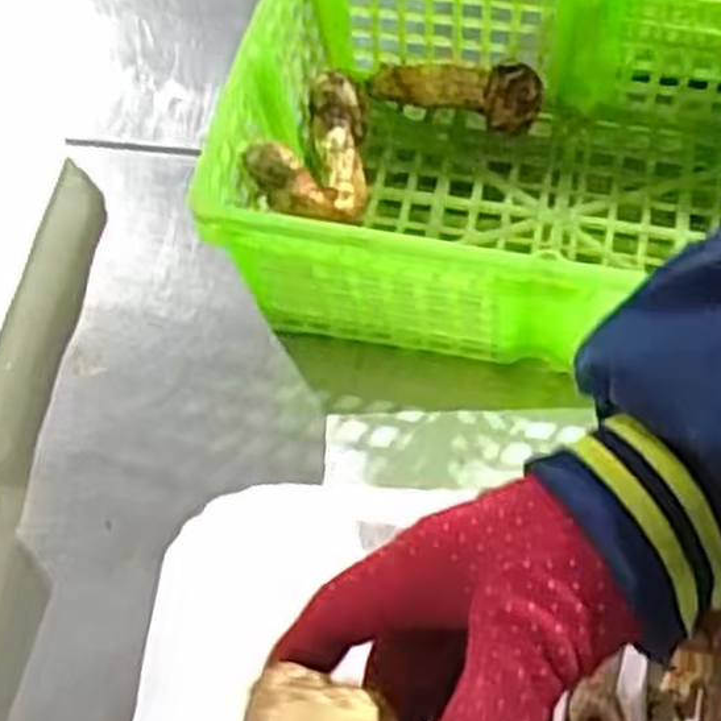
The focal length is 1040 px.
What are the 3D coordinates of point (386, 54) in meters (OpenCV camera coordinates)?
(0.017, -0.184, 0.634)

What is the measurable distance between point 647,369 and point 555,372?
0.956ft

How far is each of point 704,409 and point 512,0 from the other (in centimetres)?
39.1

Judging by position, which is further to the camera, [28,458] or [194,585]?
[28,458]

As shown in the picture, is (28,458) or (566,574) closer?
(566,574)

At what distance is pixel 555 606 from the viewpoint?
0.273 metres

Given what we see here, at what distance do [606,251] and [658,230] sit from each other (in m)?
0.034

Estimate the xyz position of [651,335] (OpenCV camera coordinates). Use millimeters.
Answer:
(82, -7, 288)

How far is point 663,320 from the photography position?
0.289 metres

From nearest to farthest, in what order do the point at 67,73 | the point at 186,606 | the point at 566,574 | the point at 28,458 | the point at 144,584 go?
the point at 566,574 < the point at 186,606 < the point at 144,584 < the point at 28,458 < the point at 67,73

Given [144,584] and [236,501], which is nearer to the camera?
[236,501]

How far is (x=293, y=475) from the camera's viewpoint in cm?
56.1

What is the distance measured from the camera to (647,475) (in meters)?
0.279

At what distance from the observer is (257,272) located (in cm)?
52.8

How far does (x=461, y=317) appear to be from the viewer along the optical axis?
52.7cm

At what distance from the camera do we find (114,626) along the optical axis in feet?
1.714

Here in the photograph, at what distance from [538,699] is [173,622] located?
206mm

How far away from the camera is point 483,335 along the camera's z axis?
54.0cm

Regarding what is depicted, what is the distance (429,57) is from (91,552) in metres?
0.347

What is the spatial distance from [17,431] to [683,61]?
0.434m

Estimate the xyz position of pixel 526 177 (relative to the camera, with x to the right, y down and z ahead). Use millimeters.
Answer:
(98, -108, 609)

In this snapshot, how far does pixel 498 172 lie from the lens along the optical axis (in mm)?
612

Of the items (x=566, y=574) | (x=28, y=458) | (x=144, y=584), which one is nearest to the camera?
(x=566, y=574)
